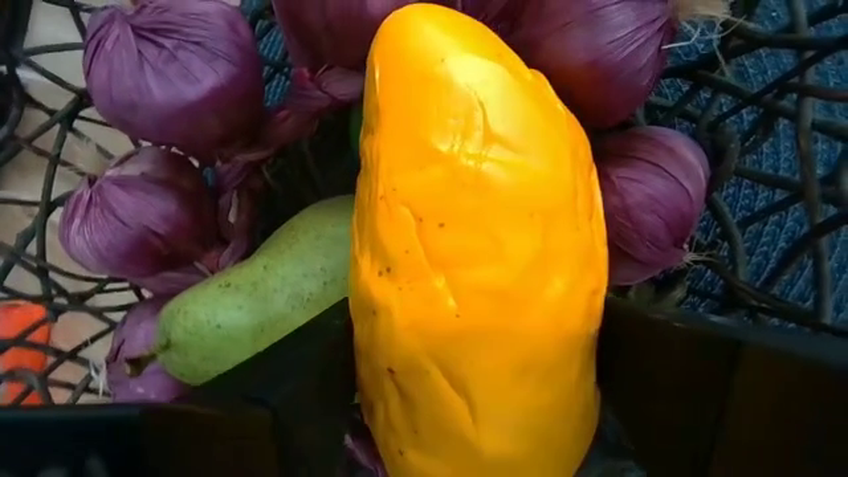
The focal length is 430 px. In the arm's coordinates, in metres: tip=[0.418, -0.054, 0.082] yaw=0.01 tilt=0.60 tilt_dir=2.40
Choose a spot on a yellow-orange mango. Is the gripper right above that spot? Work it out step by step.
Yellow-orange mango: at (478, 239)
Going straight down, the gripper lands at: (473, 311)
Offset right in the picture ≈ 0.013 m
Offset up in the picture ≈ 0.017 m
Picture right, in the arm's axes = (cos(yaw), sin(yaw)) = (cos(0.01), sin(0.01)) = (1.000, 0.010)
Picture up, in the arm's axes = (-sin(yaw), cos(yaw)) = (-0.010, 1.000)
Move = offset right · picture right + offset up · picture up = 0.013 · (1.000, 0.010) + 0.017 · (-0.010, 1.000) = (0.013, 0.017) m
Target = tip + move = (0.418, -0.054) + (0.013, 0.017) = (0.431, -0.037) m
Length of the move = √(0.013² + 0.017²) = 0.021 m
Lined up (within 0.02 m)? 0.021 ≥ 0.02, so no
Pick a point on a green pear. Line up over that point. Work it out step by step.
Green pear: at (252, 305)
Going straight down, the gripper lands at: (473, 311)
Offset right in the picture ≈ -0.055 m
Offset up in the picture ≈ 0.002 m
Picture right, in the arm's axes = (cos(yaw), sin(yaw)) = (cos(0.01), sin(0.01)) = (1.000, 0.010)
Picture up, in the arm's axes = (-sin(yaw), cos(yaw)) = (-0.010, 1.000)
Move = offset right · picture right + offset up · picture up = -0.055 · (1.000, 0.010) + 0.002 · (-0.010, 1.000) = (-0.055, 0.001) m
Target = tip + move = (0.418, -0.054) + (-0.055, 0.001) = (0.363, -0.053) m
Length of the move = √((-0.055)² + 0.001²) = 0.055 m
Already lined up (within 0.02 m)? 0.055 ≥ 0.02, so no
